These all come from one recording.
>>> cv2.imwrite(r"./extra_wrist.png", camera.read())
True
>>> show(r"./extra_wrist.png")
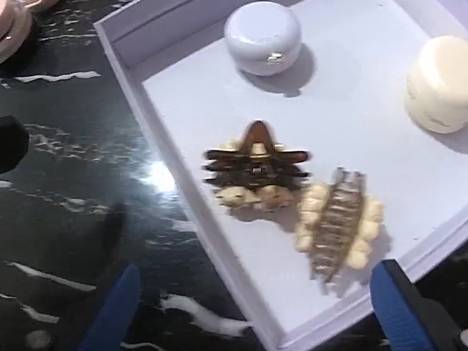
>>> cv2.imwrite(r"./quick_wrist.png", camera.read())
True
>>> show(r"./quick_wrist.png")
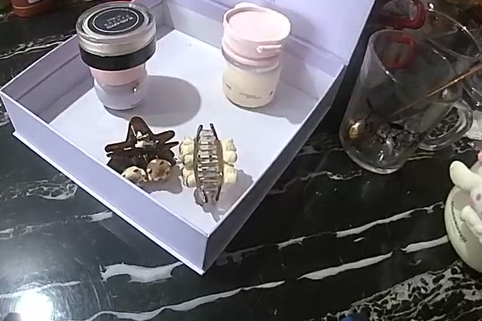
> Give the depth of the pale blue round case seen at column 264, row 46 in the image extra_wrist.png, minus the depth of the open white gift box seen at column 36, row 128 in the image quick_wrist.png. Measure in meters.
-0.087
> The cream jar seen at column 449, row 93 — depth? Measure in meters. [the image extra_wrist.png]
0.192
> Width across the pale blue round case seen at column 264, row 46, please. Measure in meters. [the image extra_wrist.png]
0.051
